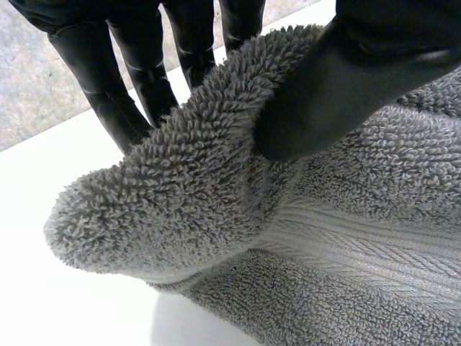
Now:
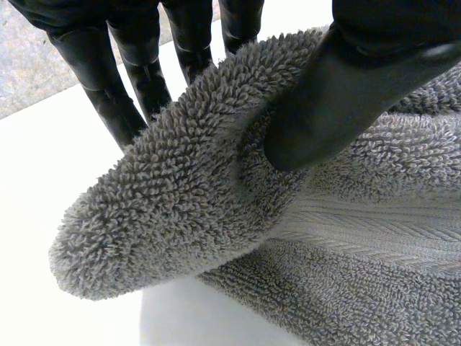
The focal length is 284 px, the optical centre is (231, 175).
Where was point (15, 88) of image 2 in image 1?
[21, 119]
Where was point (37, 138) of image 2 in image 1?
[42, 169]
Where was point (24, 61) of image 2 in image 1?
[30, 93]
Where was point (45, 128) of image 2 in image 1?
[49, 159]
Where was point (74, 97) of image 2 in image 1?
[78, 127]
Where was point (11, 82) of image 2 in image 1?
[17, 113]
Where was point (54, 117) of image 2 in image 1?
[59, 148]
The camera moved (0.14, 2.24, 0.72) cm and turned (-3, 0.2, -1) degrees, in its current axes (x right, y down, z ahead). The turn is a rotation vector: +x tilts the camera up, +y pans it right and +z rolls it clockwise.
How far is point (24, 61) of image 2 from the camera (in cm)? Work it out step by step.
Same point in image 1: (30, 93)
Lens distortion: small
Corrected for the turn = (30, 93) rotated by (3, -0.2, 1) degrees = (27, 73)
Parallax in y = 73 - 61 = 12 px
Pixels from centre = 73 - 175 = -102 px
Depth = (focal length * move down - pixels from centre * move ahead) / parallax = (284 * 2.24 - (-102) * 0.72) / 12 = (636.16 - (-73.44)) / 12 = 709.6 / 12 = 59.1 cm
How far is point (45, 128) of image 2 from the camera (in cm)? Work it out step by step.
Same point in image 1: (49, 159)
Lens distortion: small
Corrected for the turn = (49, 159) rotated by (3, -0.2, 1) degrees = (47, 141)
Parallax in y = 141 - 128 = 13 px
Pixels from centre = 141 - 175 = -34 px
Depth = (focal length * move down - pixels from centre * move ahead) / parallax = (284 * 2.24 - (-34) * 0.72) / 13 = (636.16 - (-24.48)) / 13 = 660.64 / 13 = 50.8 cm
